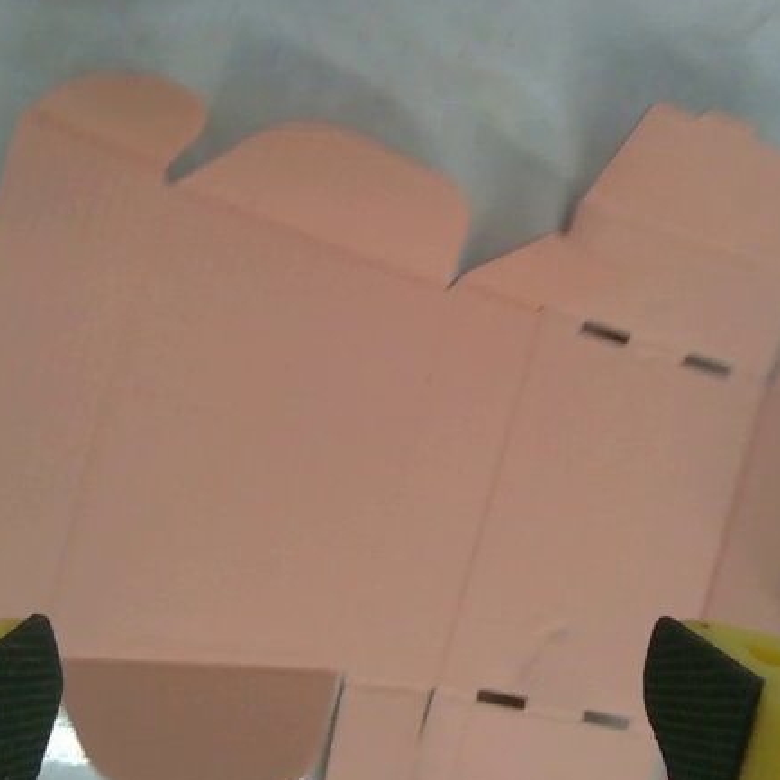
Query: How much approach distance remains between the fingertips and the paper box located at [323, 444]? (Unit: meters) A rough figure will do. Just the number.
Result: 0.14
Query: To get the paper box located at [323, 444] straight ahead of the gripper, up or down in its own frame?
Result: down
